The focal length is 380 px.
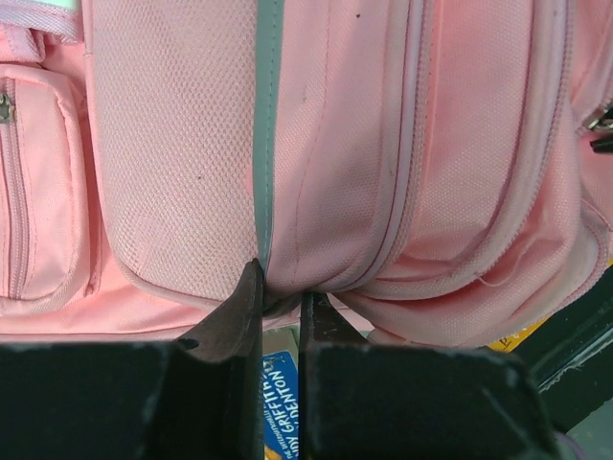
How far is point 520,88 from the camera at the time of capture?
9.9cm

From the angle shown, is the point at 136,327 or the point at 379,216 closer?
the point at 379,216

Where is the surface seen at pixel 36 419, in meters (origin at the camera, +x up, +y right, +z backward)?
(-0.015, -0.022, -0.030)

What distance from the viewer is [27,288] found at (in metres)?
0.18

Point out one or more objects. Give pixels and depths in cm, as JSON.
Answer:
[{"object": "grey strip", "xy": [266, 144], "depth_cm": 10.6}, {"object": "bag", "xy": [383, 172], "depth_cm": 10.7}]

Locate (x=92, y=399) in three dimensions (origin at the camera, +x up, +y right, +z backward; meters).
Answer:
(-0.014, -0.018, -0.031)

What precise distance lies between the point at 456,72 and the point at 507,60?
1.3 cm

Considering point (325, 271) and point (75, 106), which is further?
point (75, 106)

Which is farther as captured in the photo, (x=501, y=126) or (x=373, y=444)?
(x=501, y=126)

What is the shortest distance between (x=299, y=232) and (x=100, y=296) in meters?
0.12

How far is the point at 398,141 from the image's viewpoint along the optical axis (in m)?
0.10

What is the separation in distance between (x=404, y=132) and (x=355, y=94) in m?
0.02

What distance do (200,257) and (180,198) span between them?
0.02m

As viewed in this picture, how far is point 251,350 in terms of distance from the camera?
0.07 metres

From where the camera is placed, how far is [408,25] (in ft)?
0.32

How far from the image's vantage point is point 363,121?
0.340ft

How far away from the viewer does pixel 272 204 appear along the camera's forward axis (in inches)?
4.29

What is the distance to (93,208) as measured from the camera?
6.44 inches
